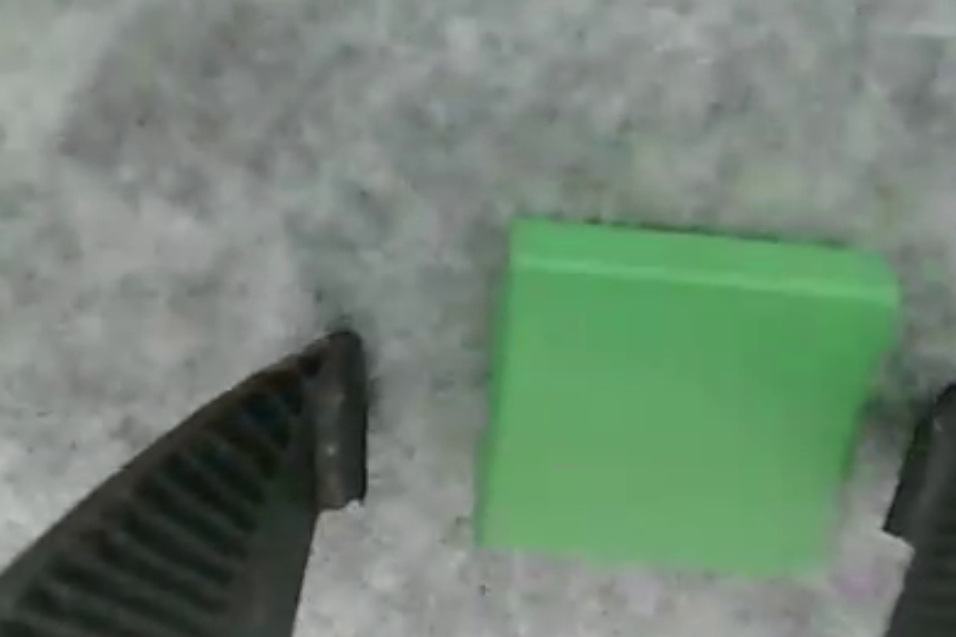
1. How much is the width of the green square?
Somewhere near 1.4 in.
